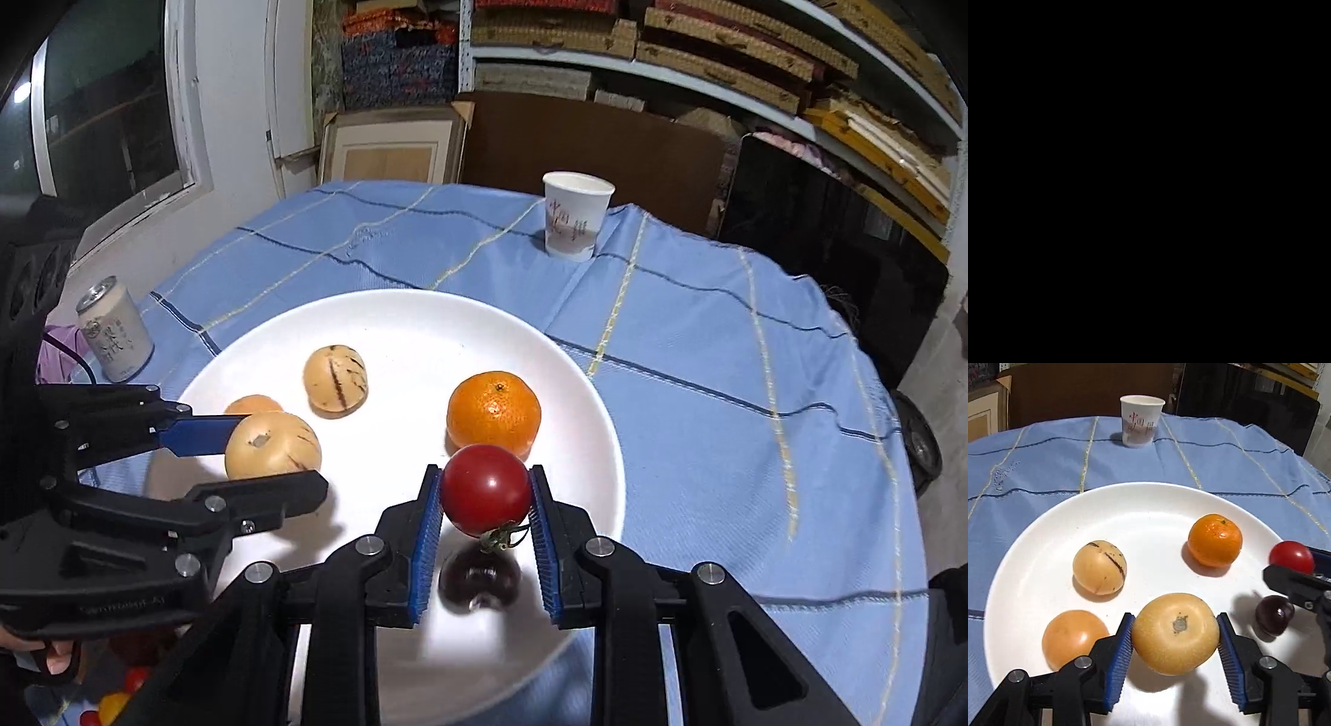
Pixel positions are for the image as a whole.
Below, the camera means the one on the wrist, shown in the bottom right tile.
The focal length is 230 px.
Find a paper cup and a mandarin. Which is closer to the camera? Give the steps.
Paper cup: pixel (1141, 421), depth ≈ 30.7 cm
Mandarin: pixel (1214, 540), depth ≈ 18.0 cm
Compare the depths: 18.0 < 30.7
Answer: mandarin
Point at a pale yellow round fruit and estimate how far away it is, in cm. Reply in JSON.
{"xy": [1176, 638], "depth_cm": 9.9}
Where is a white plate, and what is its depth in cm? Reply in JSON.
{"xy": [1141, 507], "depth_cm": 21.7}
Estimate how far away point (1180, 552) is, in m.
0.209
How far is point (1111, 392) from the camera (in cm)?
86.8
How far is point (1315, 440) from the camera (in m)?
1.281
